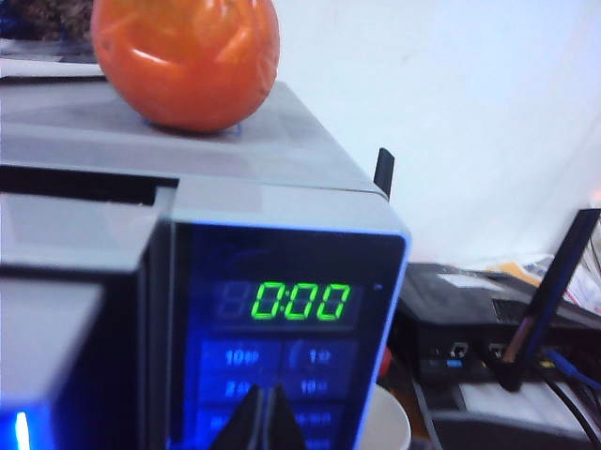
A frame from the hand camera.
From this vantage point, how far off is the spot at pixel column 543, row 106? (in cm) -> About 60.1cm
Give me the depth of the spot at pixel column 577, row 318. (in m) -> About 0.435m
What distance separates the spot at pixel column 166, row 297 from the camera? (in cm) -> About 12.9cm
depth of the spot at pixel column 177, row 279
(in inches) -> About 5.0in
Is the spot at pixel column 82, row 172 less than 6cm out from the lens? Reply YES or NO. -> NO
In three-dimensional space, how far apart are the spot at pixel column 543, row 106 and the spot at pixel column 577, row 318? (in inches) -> About 12.4in
